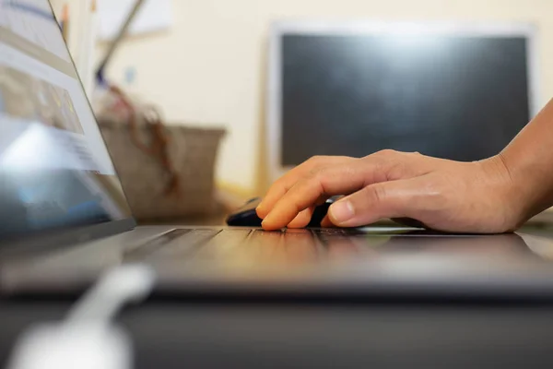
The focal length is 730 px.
the surface at (230, 21) depth (from camera) (inches): 49
dist the computer monitor near (397, 89) to the surface at (431, 210) (inches): 24
range to the computer monitor (inches): 44
